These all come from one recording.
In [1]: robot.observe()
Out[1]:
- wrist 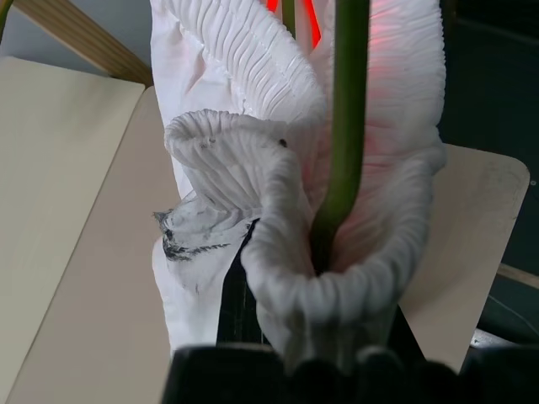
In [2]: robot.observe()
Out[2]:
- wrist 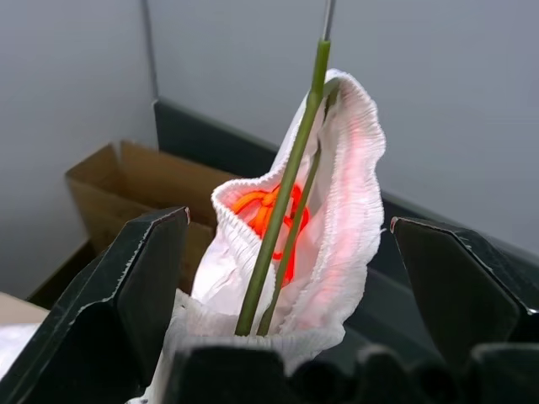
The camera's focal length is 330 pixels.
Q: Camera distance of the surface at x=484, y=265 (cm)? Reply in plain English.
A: 6.6 cm or so.
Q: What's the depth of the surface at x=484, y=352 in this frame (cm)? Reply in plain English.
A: Approximately 5.1 cm.
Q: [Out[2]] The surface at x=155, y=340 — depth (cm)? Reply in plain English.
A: It's 7.4 cm away.
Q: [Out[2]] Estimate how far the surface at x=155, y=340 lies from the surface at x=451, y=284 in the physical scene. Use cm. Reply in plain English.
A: About 6.7 cm apart.
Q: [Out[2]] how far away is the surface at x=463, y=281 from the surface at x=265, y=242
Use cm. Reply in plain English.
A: approx 5.2 cm
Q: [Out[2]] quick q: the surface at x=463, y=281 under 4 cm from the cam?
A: No
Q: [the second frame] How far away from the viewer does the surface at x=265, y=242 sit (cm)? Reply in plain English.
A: 10.2 cm, roughly.
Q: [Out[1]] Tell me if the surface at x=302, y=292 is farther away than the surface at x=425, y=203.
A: No
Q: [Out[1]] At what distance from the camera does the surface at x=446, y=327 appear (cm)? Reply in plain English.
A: 21.0 cm or so.
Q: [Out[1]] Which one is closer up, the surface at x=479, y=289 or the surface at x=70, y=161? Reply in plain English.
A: The surface at x=479, y=289.
